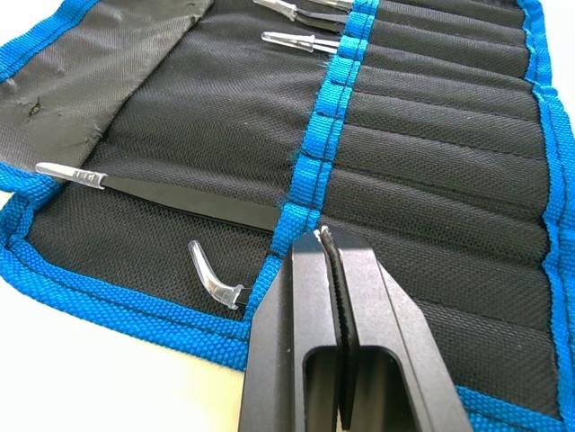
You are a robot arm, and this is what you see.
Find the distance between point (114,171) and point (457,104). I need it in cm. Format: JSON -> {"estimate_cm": 13.0}
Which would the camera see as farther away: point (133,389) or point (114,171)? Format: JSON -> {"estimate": "point (114,171)"}
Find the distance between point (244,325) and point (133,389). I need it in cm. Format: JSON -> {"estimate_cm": 3.2}
